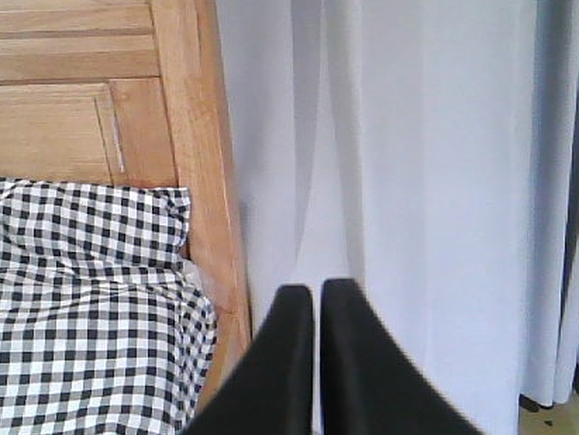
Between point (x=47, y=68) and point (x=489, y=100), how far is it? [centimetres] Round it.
55

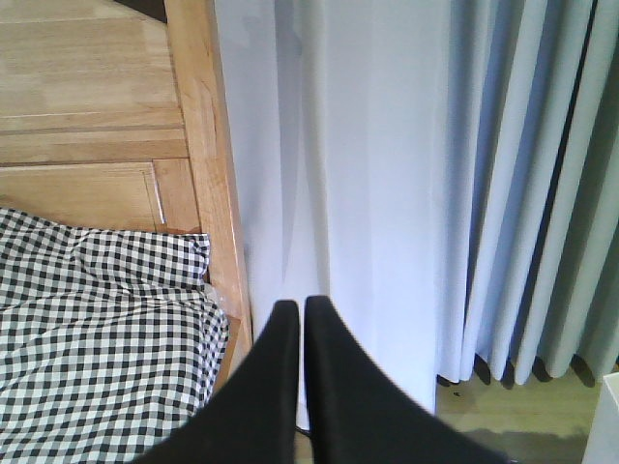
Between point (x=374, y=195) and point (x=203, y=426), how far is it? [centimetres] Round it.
89

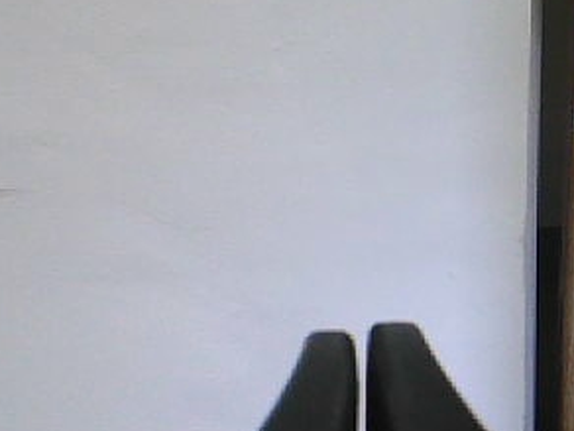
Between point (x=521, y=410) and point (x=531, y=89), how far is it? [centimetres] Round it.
33

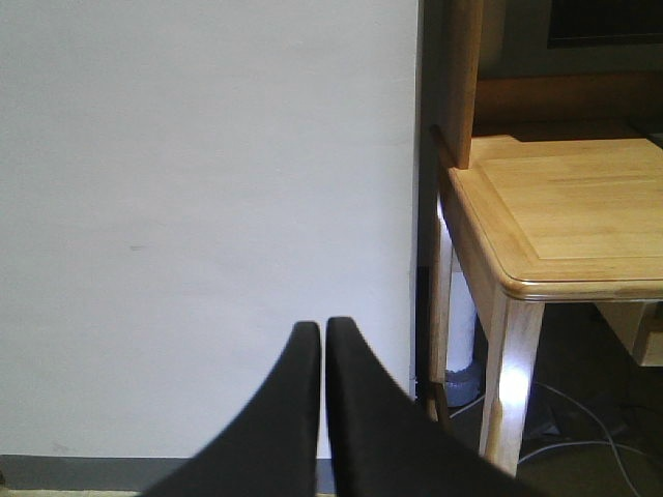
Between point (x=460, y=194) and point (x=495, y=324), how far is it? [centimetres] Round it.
20

